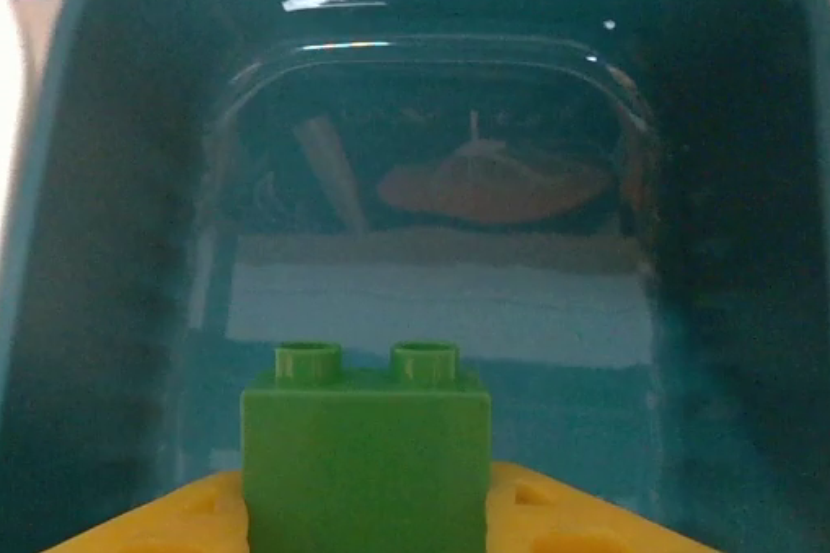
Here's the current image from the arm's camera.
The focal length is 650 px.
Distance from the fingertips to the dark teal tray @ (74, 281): 94 millimetres.
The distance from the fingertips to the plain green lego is 15 millimetres.
